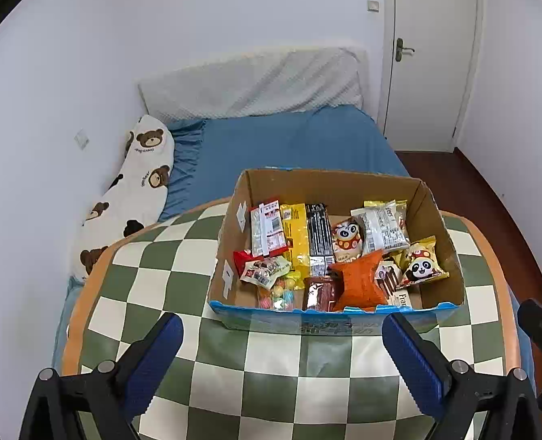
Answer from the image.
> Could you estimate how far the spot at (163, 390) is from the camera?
11.9 inches
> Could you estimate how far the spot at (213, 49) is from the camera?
53.4 inches
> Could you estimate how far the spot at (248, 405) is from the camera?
11.6 inches
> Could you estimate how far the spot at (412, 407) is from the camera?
10.2 inches
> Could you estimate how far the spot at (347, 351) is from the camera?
13.2 inches
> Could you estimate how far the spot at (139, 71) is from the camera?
54.3 inches
